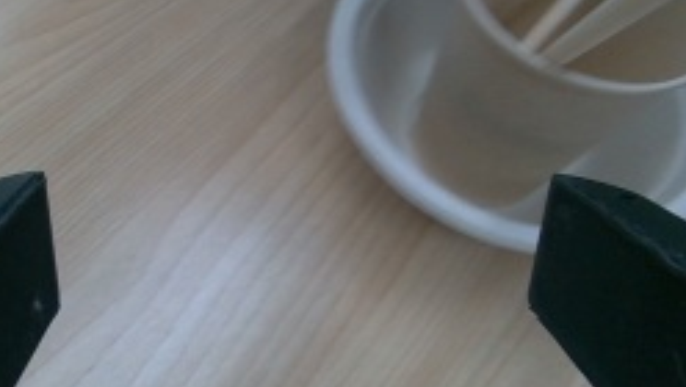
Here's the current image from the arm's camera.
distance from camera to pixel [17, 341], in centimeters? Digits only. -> 8.1
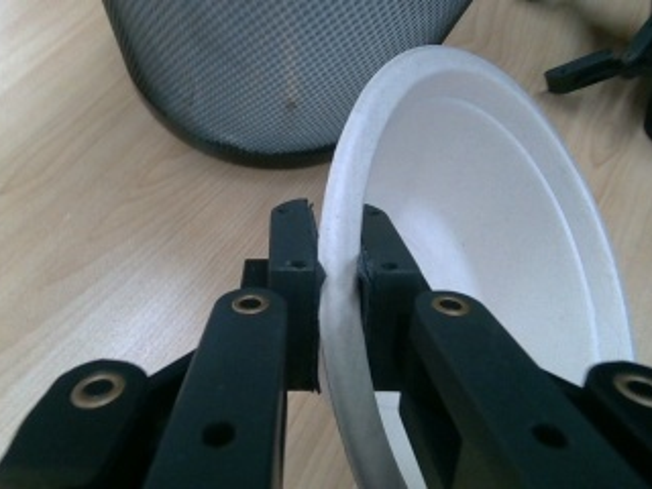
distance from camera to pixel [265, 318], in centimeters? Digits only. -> 7.2
